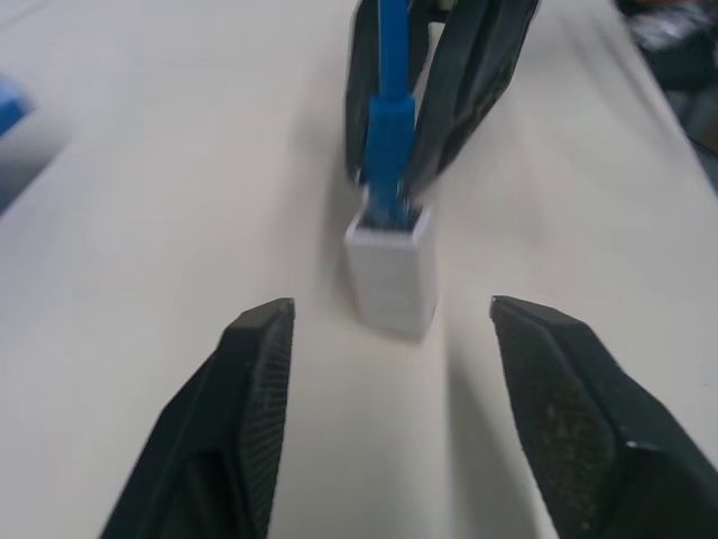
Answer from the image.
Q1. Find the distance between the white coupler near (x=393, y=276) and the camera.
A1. About 0.118 m

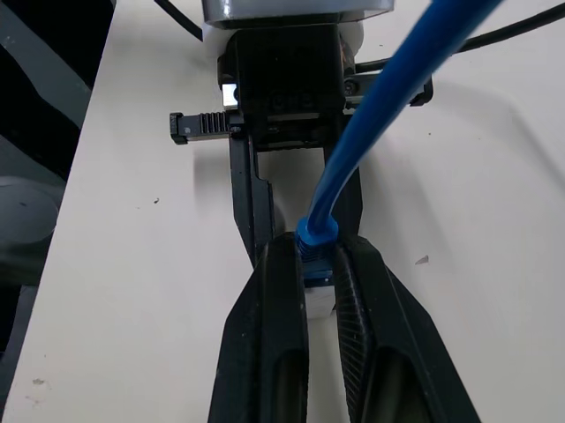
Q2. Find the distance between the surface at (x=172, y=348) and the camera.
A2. About 0.149 m

